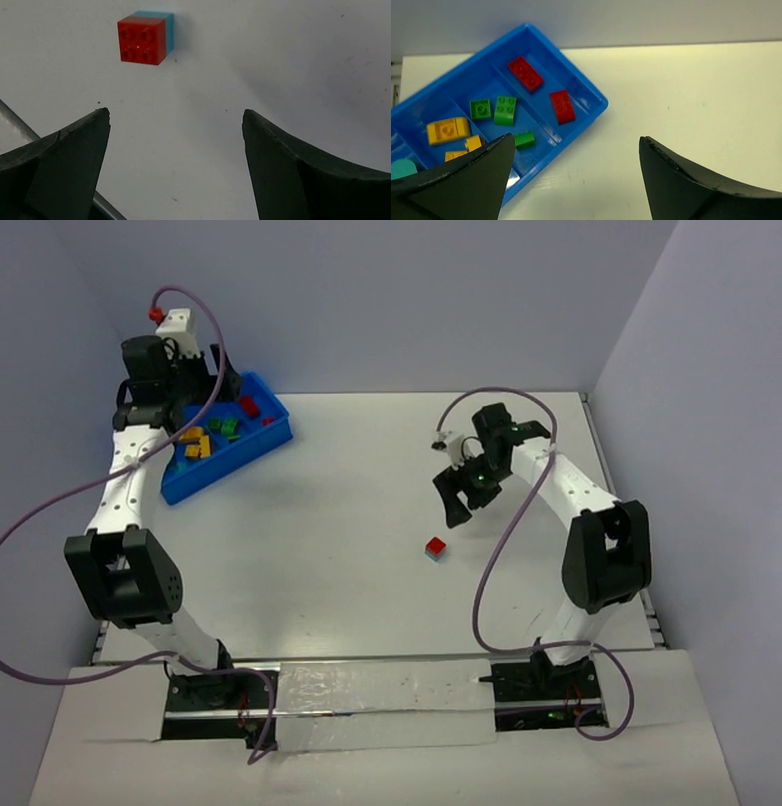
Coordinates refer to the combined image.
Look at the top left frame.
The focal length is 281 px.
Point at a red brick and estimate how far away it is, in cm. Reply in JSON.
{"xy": [141, 41], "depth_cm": 20.5}
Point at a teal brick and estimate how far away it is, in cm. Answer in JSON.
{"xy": [170, 32], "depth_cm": 22.8}
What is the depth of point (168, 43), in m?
0.23
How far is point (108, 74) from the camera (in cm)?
27.3
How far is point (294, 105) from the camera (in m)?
0.23
